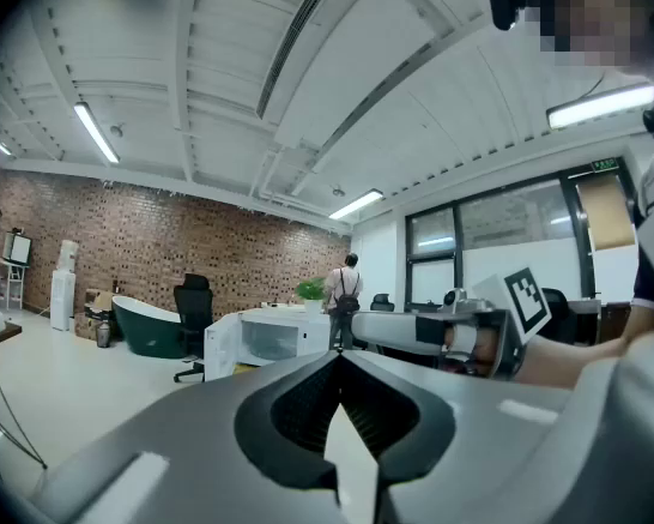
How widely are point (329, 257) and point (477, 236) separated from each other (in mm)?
2812

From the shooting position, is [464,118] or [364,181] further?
[364,181]

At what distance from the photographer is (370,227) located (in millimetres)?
3702

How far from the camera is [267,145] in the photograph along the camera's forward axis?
2.207 metres

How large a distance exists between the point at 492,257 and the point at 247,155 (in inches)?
149.94

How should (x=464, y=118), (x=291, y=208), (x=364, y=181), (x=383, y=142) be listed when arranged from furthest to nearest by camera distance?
(x=291, y=208)
(x=364, y=181)
(x=383, y=142)
(x=464, y=118)

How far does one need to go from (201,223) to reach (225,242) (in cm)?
52.9

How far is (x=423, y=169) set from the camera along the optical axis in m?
2.297

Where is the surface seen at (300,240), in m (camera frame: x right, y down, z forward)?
(-0.548, -0.437, 3.648)

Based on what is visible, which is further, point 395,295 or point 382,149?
point 395,295

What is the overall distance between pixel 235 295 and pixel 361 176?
9.386 feet

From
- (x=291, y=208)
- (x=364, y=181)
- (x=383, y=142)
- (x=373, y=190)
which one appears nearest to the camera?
(x=383, y=142)

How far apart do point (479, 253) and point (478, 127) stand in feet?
5.449

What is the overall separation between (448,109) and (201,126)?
9.504 feet

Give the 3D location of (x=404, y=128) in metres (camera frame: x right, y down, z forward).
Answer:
(0.850, -1.543, 1.696)

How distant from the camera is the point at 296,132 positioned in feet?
5.199

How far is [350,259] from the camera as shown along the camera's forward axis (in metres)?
2.505

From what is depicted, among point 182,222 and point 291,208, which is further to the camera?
point 291,208

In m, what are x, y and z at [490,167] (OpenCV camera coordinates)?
(2.086, -1.266, 1.656)

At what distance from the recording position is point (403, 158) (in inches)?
85.63

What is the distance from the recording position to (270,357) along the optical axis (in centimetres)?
80.4

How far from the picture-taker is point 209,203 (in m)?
2.855

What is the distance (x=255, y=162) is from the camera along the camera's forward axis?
256.5cm
